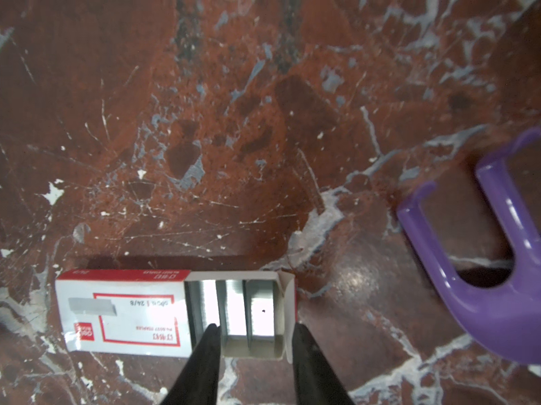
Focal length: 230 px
> Farther one, the spot at pixel 42,330 or the spot at pixel 102,87? Answer in a sentence.
As for the spot at pixel 42,330 and the spot at pixel 102,87, the farther away is the spot at pixel 42,330.
> Find the real distance, not the image one, between the spot at pixel 42,330 and the spot at pixel 264,338. Answer in a sentence.
Going straight from the spot at pixel 42,330 to the spot at pixel 264,338 covers 13.6 centimetres.
> Let me know the depth of the spot at pixel 201,80. Answer in a sentence.
Relative to the camera, the spot at pixel 201,80 sits at a depth of 9.7 centimetres.
> From the camera's viewpoint, is the spot at pixel 313,91 closer in than the spot at pixel 327,388?
Nope
> Let me know the depth of the spot at pixel 400,286. Tell me briefly.
The spot at pixel 400,286 sits 10.8 centimetres from the camera.
> What depth would a depth sensor at the camera report for the spot at pixel 264,338? Answer in a sentence.
Seen from the camera, the spot at pixel 264,338 lies at a depth of 11.5 centimetres.
> If I drew a straight line from the spot at pixel 102,87 to the spot at pixel 201,80, how long would it be? Answer in a sentence.
The actual distance between the spot at pixel 102,87 and the spot at pixel 201,80 is close to 4.7 centimetres.
> Determine the distance from the spot at pixel 313,91 to the spot at pixel 327,388. Answer in a sentence.
Between the spot at pixel 313,91 and the spot at pixel 327,388, the distance is 9.5 centimetres.
